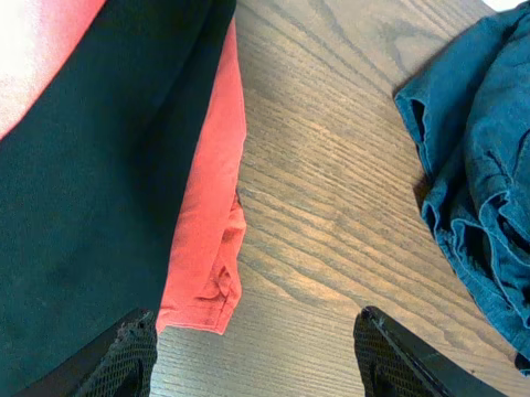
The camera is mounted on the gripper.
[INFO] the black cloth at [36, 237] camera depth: 19.7 cm
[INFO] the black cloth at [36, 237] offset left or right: Left: 12.1 cm
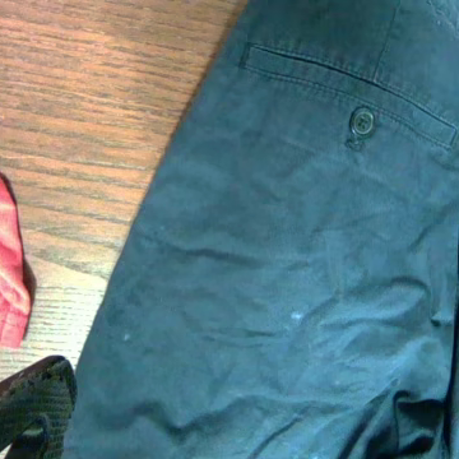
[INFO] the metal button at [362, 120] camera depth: 25.3 cm
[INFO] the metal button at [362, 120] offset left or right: Right: 5.6 cm
